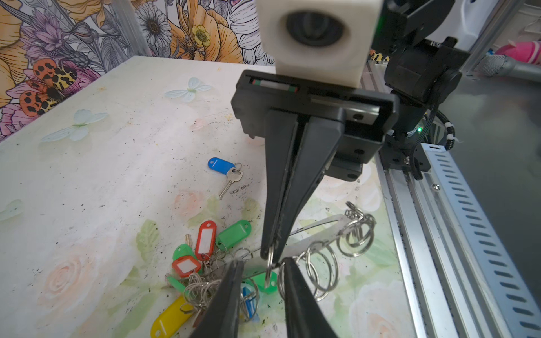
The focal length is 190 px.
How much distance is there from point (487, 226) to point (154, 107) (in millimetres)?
614

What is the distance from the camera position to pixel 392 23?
15.5 cm

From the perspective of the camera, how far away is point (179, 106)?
44.3 cm

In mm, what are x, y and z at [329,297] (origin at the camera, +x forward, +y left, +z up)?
(203, -71, -135)

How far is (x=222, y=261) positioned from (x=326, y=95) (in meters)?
0.20

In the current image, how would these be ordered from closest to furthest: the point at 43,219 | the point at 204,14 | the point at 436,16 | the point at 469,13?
1. the point at 436,16
2. the point at 469,13
3. the point at 43,219
4. the point at 204,14

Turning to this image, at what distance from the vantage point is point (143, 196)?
0.945 ft

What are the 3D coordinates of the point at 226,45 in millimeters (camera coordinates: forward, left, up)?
(633, 123, 365)

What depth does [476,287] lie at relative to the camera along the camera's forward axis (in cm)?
20.8

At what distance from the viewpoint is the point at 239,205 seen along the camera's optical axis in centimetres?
27.6

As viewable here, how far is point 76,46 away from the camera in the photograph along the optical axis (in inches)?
20.09

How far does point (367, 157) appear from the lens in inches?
5.30

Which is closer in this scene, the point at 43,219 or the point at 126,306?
the point at 126,306

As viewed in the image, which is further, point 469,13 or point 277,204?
point 469,13

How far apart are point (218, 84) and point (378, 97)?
18.20 inches

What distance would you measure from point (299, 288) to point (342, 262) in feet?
0.61

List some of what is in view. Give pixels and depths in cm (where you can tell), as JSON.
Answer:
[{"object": "blue tag", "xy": [220, 165], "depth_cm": 31.8}, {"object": "keyring", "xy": [336, 273]}]

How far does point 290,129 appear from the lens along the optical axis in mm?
109
